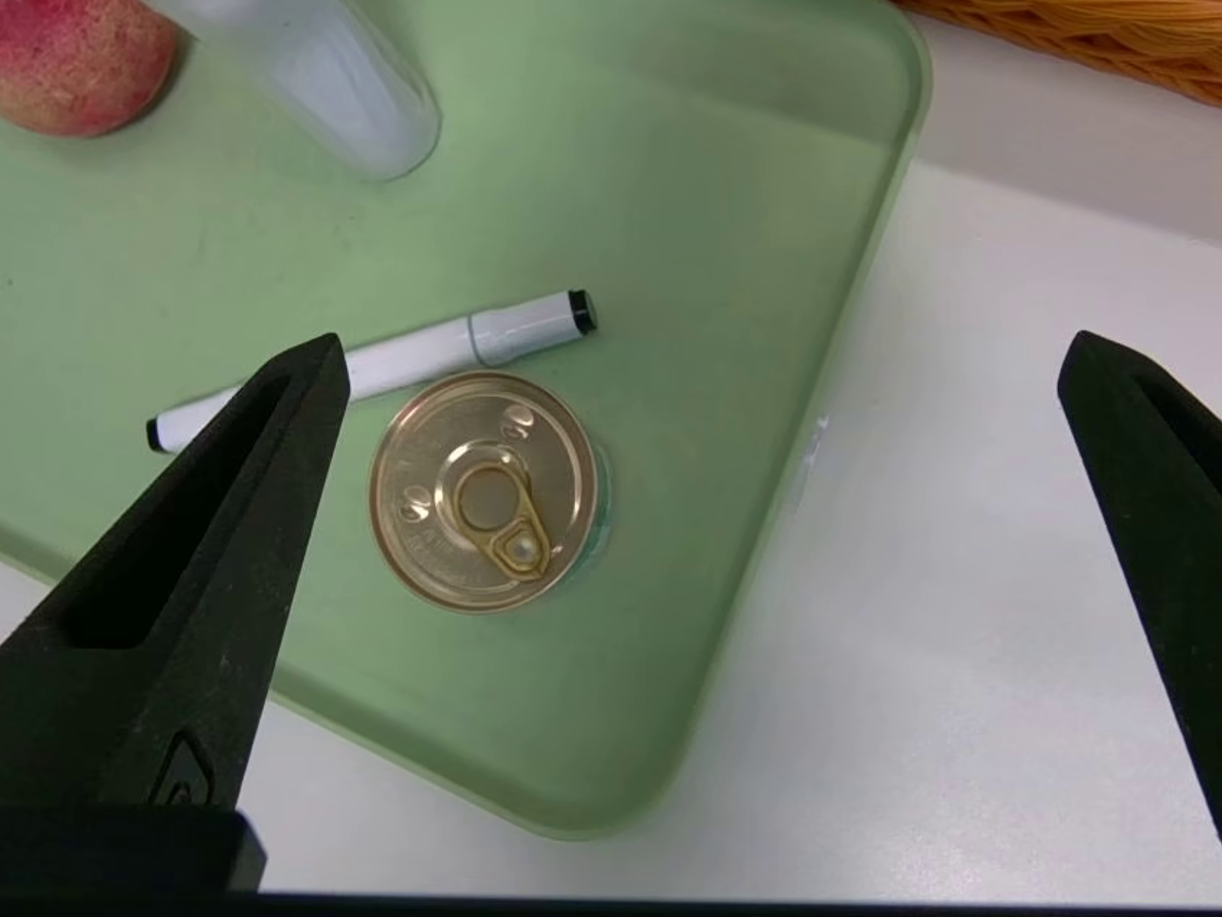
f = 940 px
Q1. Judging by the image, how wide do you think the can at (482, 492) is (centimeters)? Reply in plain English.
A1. roughly 6.7 cm

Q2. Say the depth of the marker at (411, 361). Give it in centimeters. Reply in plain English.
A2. 29.0 cm or so.

